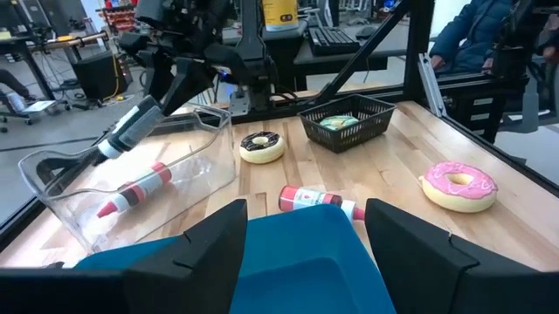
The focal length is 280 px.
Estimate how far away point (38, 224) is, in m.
0.425
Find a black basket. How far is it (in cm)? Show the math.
Location: (360, 132)
Edges: (308, 136), (394, 105)
Size in the image = √((394 - 308)² + (136 - 105)²) = 91 px
Physical size ≈ 16.7 cm
Depth = focal length · physical size / size in the image = 280 · 16.7 / 91 = 51.4 cm
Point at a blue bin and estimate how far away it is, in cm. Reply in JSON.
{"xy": [309, 274], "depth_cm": 29.5}
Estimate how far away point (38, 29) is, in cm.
346.2
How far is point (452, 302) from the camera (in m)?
0.061
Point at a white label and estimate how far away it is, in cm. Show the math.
Location: (307, 197)
Edges: (293, 199), (323, 199)
Size in the image = 323 - 293 = 30 px
Physical size ≈ 3.7 cm
Depth = focal length · physical size / size in the image = 280 · 3.7 / 30 = 34.5 cm
